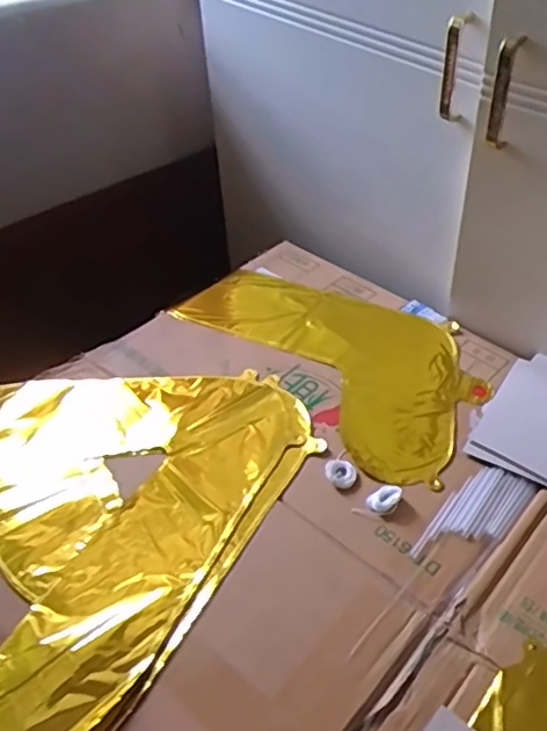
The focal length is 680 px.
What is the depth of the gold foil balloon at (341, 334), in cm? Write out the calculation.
Endpoints: (205, 288), (443, 488)
Actual span ~ 35.8 cm
Span in the image = sqrt((443 - 205)**2 + (488 - 288)**2) = 311 px
Depth = focal length * actual span / span in the image = 680 * 35.8 / 311 = 78.3 cm
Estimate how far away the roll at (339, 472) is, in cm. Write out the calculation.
Endpoints: (324, 474), (357, 474)
Actual span ~ 3.1 cm
Span in the image = 357 - 324 = 33 px
Depth = focal length * actual span / span in the image = 680 * 3.1 / 33 = 63.9 cm
